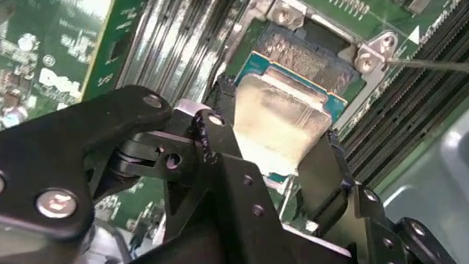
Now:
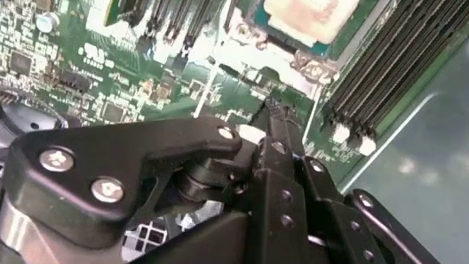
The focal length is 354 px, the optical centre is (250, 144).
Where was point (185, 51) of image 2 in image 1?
hidden
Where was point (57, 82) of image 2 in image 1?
hidden
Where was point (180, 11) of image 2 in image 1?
hidden
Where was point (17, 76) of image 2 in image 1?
out of view
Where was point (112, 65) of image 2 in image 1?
hidden
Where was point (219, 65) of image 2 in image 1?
hidden
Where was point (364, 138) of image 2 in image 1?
hidden
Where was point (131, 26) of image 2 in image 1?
hidden
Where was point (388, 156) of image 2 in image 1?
hidden
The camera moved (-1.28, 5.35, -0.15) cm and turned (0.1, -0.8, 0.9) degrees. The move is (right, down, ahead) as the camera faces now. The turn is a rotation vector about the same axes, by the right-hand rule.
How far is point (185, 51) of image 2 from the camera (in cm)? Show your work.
In image 1: hidden, so can't triangulate
Depth by eye: about 19.3 cm
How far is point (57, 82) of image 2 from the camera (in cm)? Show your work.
In image 1: hidden, so can't triangulate
Depth by eye: about 21.2 cm
